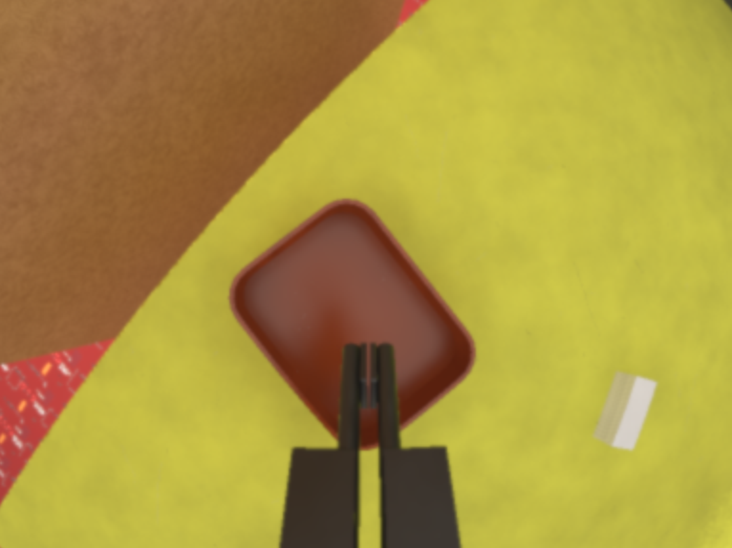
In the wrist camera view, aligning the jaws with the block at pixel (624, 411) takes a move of 190 mm right and 143 mm down.
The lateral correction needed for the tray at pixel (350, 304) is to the left.
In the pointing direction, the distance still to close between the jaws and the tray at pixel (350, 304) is 121 mm.
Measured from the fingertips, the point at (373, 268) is 146 mm away.
